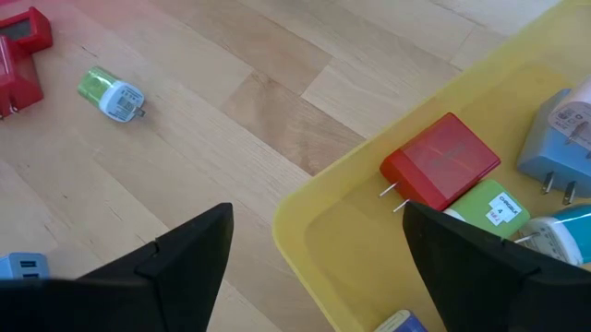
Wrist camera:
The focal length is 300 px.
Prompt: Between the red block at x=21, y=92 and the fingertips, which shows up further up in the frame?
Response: the red block at x=21, y=92

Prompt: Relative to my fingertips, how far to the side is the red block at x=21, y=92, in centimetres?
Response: 24.1 cm left

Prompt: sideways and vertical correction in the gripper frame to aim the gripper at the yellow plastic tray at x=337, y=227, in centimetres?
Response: 1.8 cm right, 5.6 cm down

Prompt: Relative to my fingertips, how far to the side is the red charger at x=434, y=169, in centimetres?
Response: 7.4 cm right

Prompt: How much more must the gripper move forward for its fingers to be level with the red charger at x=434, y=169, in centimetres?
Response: 7.4 cm

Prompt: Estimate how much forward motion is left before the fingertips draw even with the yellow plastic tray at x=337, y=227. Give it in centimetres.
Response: 8.2 cm

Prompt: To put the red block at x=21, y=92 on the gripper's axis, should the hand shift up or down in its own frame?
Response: up

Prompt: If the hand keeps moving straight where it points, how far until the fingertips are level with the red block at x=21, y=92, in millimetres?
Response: 158 mm

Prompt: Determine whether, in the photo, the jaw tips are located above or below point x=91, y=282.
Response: above

